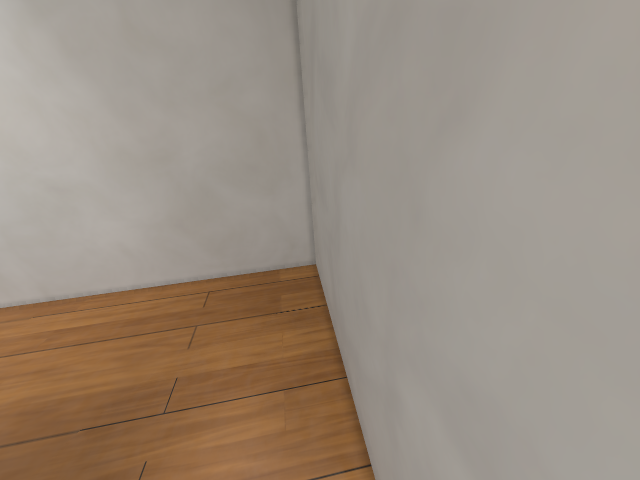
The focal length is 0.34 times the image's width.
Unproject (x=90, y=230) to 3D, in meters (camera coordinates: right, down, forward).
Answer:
(-1.292, -0.053, 1.354)

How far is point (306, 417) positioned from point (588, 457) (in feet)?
2.943

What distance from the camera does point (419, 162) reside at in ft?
0.899

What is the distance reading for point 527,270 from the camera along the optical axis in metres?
0.163

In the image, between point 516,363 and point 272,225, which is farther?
point 272,225

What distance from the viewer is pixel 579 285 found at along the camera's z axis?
134mm

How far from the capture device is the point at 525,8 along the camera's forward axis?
0.471 feet

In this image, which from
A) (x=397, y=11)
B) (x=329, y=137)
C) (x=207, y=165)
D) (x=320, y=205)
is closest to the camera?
(x=397, y=11)

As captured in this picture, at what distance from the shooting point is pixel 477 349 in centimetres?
22.0

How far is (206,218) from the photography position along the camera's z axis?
4.695 ft

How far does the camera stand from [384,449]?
56.7 centimetres

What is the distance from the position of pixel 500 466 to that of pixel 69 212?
188.7 cm

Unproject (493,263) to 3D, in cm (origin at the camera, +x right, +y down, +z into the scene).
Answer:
(13.7, 1.9, 19.0)

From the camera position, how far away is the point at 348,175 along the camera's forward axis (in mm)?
576

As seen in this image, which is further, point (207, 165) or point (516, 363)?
point (207, 165)

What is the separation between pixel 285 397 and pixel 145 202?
48.64 inches

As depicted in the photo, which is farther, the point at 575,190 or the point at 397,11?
the point at 397,11

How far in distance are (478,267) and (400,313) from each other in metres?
0.196

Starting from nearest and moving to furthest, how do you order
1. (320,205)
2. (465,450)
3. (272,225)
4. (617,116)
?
(617,116)
(465,450)
(320,205)
(272,225)

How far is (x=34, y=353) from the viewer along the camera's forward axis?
1.163m

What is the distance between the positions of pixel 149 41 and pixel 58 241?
1.178 meters

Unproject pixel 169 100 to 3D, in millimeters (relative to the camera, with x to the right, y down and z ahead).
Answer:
(-715, -663, 1143)

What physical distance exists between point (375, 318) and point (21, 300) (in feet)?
7.165
